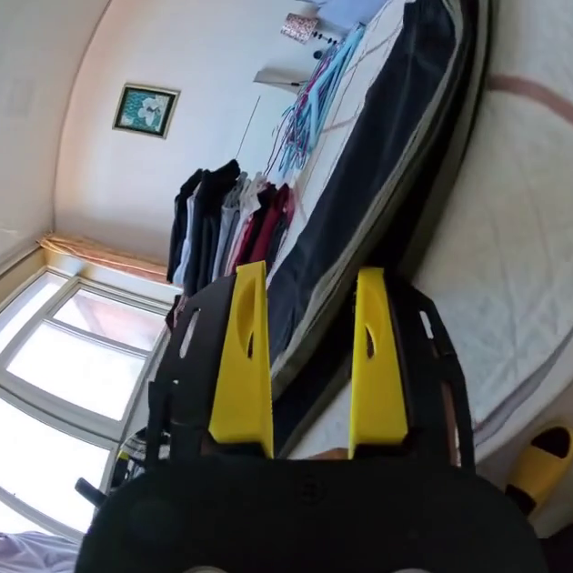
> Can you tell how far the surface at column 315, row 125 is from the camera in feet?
2.2 feet
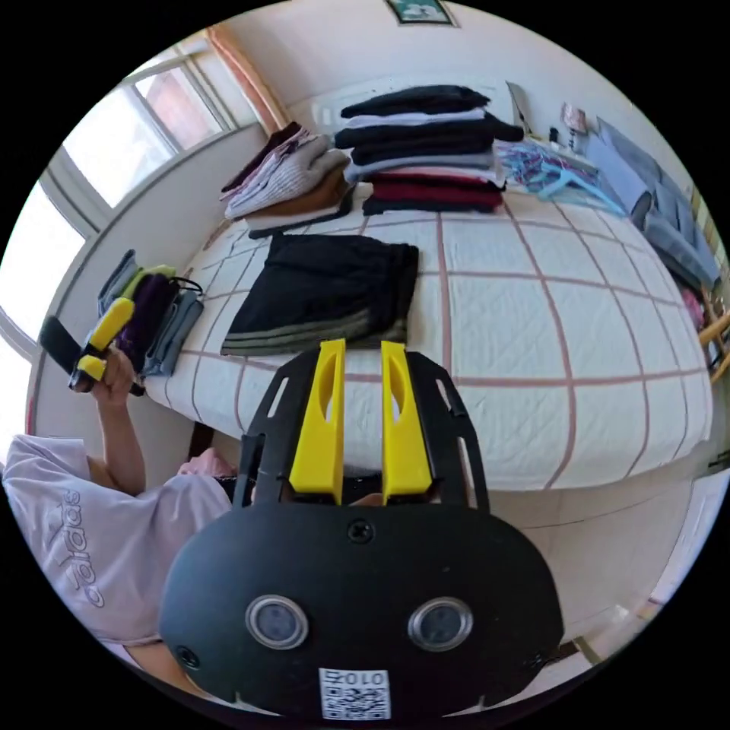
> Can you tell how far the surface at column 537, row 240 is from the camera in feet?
1.0 feet
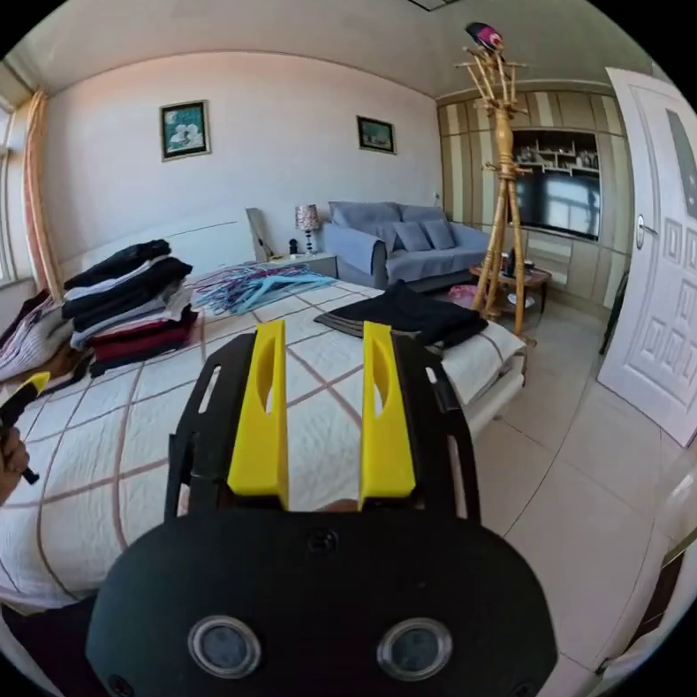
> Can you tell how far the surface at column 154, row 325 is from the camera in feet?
1.7 feet
